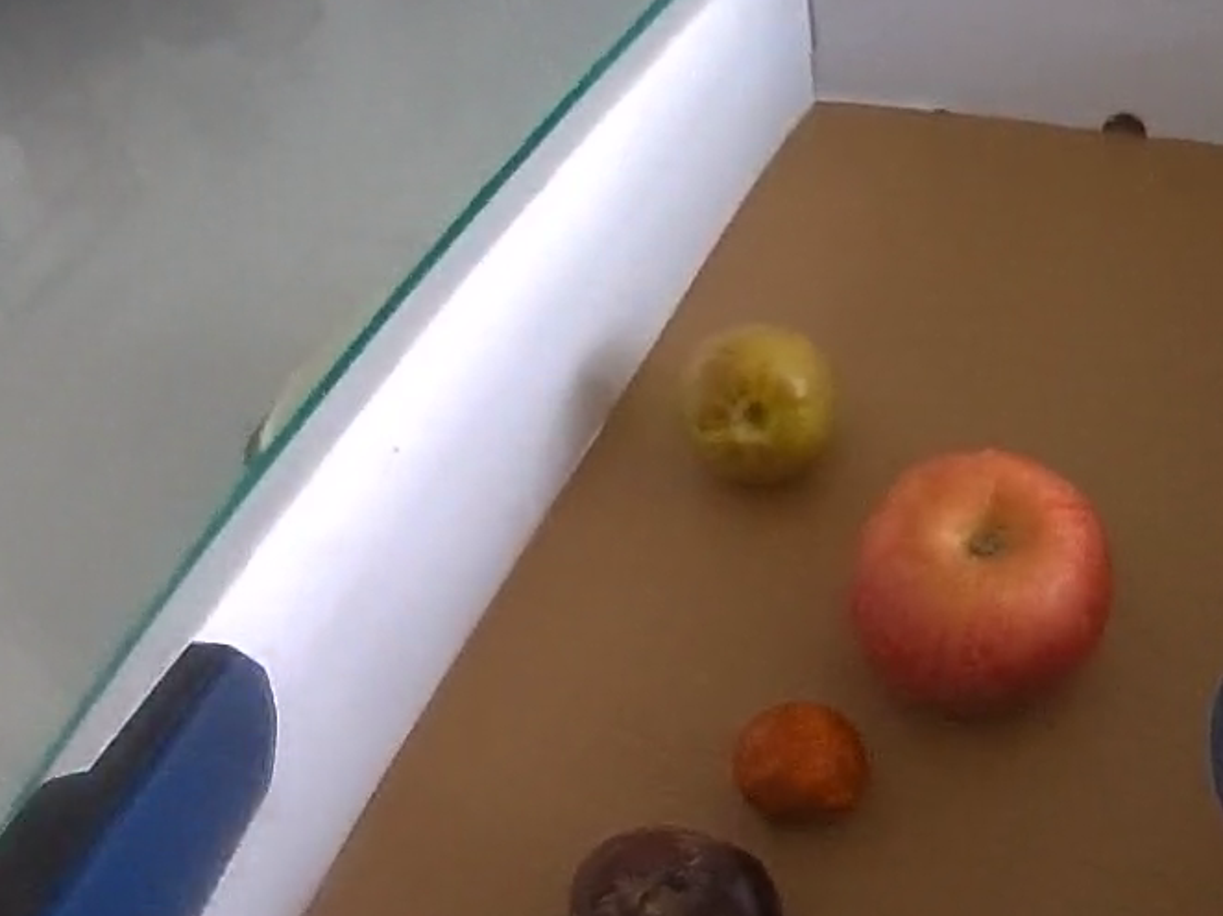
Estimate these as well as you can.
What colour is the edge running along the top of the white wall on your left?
The edge is green.

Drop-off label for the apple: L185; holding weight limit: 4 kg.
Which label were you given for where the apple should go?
L185

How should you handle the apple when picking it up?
Grip it gently to avoid bruising.

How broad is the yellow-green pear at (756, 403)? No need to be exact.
That'd be about 4 centimeters.

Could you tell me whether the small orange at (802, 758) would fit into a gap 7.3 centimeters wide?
Yes

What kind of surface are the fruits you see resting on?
They are resting on a flat brown surface with white walls around it.

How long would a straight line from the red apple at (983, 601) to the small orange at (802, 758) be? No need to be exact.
Estimated: 6 centimeters.

